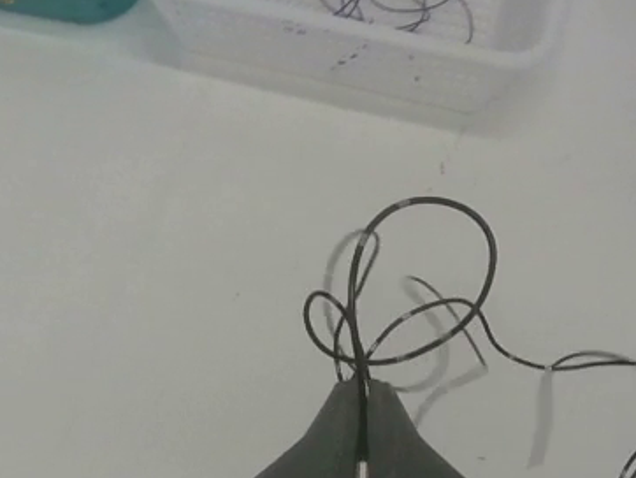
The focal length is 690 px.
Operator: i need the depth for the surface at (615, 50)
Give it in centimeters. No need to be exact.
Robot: around 68 cm
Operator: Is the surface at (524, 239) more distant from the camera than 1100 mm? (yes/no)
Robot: no
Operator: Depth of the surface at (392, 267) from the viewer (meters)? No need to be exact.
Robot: around 0.55 m
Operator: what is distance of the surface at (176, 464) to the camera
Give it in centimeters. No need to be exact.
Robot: around 47 cm
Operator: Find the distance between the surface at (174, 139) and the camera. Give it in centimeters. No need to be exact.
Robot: around 61 cm
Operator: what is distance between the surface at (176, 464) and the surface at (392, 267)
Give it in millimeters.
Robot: around 221 mm
